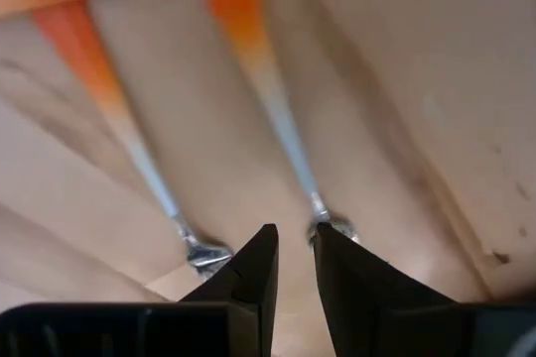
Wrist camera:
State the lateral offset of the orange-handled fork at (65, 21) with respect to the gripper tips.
Left by 0.06 m.

